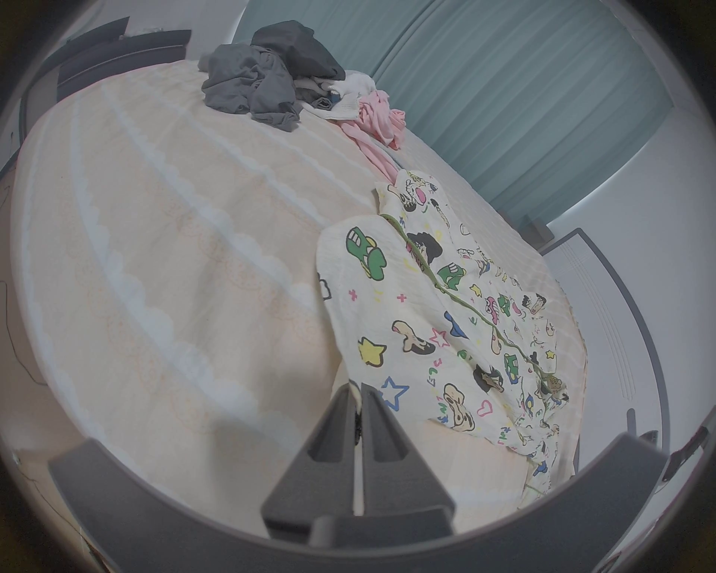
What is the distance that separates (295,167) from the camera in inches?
7.74

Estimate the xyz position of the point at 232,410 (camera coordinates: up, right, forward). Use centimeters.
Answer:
(-6.3, -6.3, 7.6)

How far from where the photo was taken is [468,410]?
144 mm

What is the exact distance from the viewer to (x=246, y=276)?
0.114m

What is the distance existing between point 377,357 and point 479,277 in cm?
25.5

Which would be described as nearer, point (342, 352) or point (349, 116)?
point (342, 352)

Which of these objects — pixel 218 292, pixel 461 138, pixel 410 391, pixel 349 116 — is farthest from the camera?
pixel 461 138

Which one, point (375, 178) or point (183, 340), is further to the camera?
point (375, 178)

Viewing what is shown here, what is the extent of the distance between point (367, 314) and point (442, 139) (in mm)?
1538

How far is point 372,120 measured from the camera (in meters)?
0.338

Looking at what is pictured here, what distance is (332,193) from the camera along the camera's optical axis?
205mm

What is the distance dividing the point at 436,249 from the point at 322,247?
0.144m

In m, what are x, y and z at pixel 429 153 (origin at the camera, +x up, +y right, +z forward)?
(0.618, 0.332, 0.759)

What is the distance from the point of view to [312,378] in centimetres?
10.5

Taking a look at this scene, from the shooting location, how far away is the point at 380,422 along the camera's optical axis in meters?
0.061

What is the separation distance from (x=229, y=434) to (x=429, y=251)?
231mm

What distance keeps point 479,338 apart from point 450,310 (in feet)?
0.201

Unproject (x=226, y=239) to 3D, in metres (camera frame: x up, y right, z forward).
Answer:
(0.033, -0.091, 0.117)

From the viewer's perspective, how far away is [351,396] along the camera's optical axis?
0.077m

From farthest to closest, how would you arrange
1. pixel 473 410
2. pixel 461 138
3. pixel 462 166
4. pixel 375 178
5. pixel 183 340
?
pixel 462 166, pixel 461 138, pixel 375 178, pixel 473 410, pixel 183 340

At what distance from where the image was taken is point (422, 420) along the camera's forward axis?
0.121 meters

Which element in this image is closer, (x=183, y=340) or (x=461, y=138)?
(x=183, y=340)

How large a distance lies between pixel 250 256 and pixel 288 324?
5.5 centimetres
